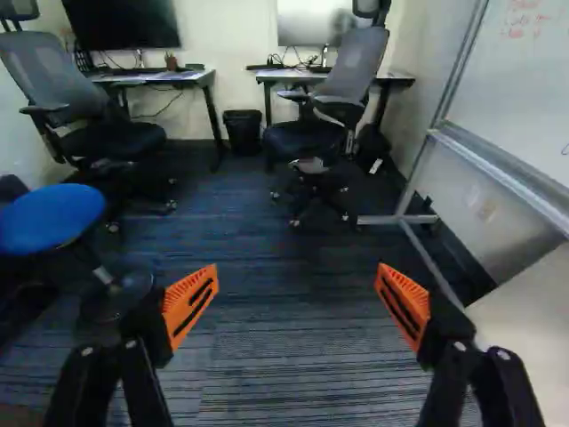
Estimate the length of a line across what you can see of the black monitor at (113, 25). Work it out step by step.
Physical span: about 82.2 cm
Opposite edges: (71, 25), (176, 25)
Span in the image = 176 - 71 = 105 px
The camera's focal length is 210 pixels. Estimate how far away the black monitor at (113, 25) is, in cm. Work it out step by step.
Distance from the camera = focal length * physical span / span in the image = 210 * 82.2 / 105 = 164.4 cm
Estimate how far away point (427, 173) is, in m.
1.493
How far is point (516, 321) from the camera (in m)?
0.766
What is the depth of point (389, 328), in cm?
95.1
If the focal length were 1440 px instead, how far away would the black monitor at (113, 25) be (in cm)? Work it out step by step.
Distance from the camera = focal length * physical span / span in the image = 1440 * 82.2 / 105 = 1127.3 cm
